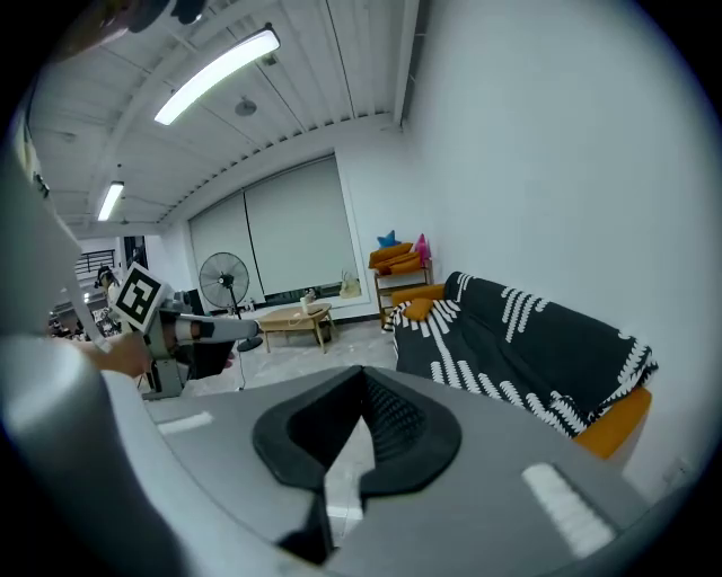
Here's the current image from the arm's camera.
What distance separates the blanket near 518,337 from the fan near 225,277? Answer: Straight line: 300.4 cm.
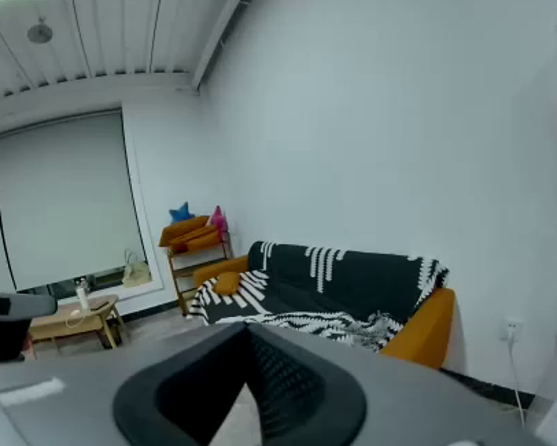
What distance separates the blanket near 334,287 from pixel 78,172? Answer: Straight line: 271.0 cm.
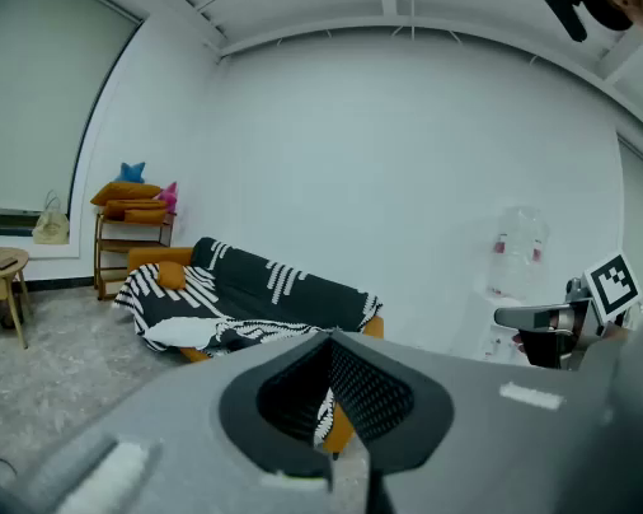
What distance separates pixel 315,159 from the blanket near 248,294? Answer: Straight line: 105.4 cm.
